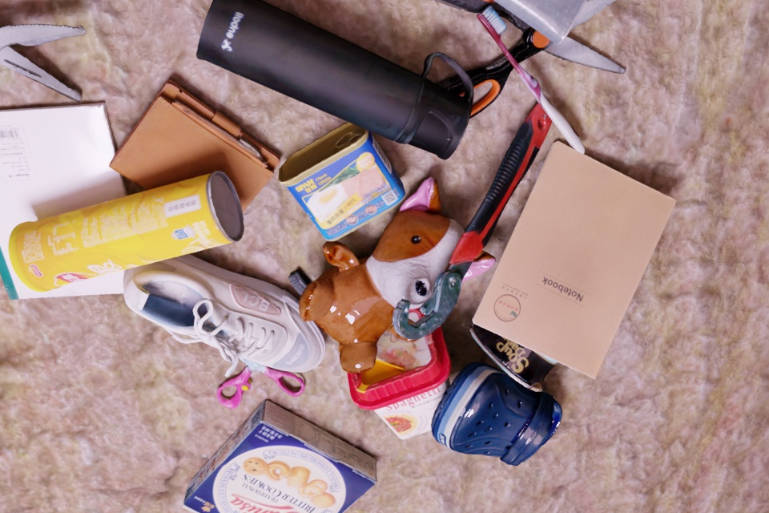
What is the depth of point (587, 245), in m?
0.760
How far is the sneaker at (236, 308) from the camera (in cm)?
78.1
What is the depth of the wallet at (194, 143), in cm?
72.0
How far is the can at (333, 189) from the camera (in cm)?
73.3
